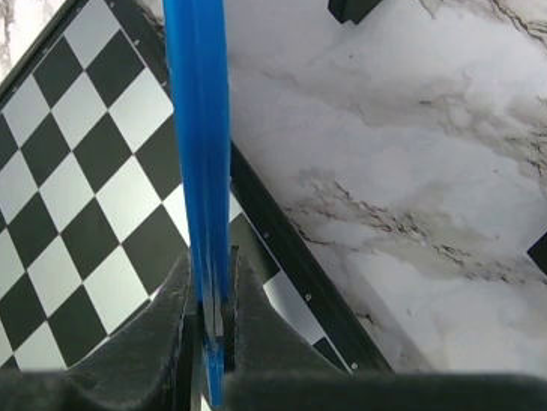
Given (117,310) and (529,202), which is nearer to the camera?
(529,202)

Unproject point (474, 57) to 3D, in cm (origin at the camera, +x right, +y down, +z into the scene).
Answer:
(8.9, -6.5, 26.4)

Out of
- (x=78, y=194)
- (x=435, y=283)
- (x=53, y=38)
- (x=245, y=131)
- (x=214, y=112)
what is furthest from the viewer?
(x=53, y=38)

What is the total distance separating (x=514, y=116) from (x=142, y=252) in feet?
0.636

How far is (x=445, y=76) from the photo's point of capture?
0.884 ft

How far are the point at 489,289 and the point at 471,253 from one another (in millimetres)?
16

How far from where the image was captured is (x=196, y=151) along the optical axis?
0.083 meters

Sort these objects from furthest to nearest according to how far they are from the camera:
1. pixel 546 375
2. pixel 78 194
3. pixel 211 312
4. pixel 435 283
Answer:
pixel 78 194, pixel 435 283, pixel 546 375, pixel 211 312

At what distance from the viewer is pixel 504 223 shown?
251 millimetres

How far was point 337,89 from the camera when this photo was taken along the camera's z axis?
0.965ft

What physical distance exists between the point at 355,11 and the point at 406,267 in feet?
0.400

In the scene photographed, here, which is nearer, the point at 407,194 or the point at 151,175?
the point at 407,194

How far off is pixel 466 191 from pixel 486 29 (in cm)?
7.3

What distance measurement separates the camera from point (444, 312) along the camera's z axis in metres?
0.259

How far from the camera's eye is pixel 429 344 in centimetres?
26.1

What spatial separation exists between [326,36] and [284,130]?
52 mm

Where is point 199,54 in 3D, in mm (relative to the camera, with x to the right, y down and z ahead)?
(-10, -19, 75)

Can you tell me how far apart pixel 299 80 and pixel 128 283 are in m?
0.142

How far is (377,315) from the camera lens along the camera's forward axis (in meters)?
0.272

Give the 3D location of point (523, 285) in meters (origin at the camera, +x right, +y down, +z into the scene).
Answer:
(0.101, 0.032, 0.245)

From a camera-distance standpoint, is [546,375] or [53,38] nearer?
[546,375]

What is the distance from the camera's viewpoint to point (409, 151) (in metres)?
0.273

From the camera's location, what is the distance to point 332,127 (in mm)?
293
